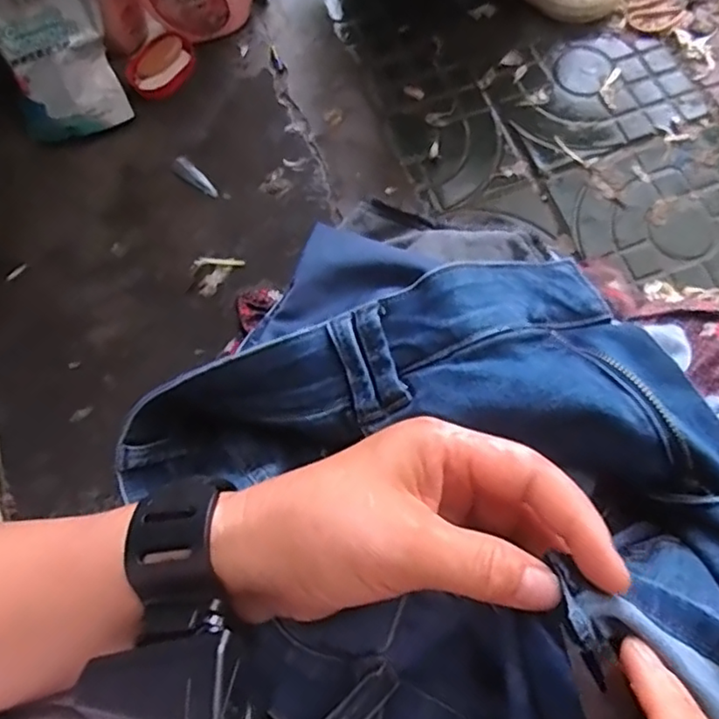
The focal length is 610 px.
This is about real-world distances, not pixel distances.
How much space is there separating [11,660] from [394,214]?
313 mm

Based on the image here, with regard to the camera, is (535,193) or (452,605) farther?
(535,193)

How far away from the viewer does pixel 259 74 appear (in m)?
0.954

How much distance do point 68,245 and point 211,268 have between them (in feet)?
0.772

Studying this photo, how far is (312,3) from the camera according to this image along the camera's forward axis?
1.045 metres

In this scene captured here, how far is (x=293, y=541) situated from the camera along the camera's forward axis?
0.732ft

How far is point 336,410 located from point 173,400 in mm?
96

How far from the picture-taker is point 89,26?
84.5cm

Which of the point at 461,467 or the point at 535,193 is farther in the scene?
the point at 535,193

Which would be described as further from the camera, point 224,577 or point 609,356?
point 609,356

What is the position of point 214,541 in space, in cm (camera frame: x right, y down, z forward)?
(-5.5, 6.8, 23.3)

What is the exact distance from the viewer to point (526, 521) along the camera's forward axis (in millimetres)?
249

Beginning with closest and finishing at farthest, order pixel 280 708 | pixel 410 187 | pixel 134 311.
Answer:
1. pixel 280 708
2. pixel 134 311
3. pixel 410 187

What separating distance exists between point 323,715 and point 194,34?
978 mm

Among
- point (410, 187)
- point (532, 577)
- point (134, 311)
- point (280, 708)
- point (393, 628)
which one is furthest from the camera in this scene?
point (410, 187)

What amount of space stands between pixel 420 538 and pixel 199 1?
37.21 inches

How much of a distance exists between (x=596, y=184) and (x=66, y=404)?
84.2cm

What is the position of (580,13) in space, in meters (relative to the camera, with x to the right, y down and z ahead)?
(0.373, -0.585, 1.010)

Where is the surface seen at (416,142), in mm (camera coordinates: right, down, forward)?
(90, -344, 952)

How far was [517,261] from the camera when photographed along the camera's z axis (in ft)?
1.135

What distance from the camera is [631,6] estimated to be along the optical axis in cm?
101.8

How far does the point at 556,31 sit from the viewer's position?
1.019 m

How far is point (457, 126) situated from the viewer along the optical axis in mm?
968
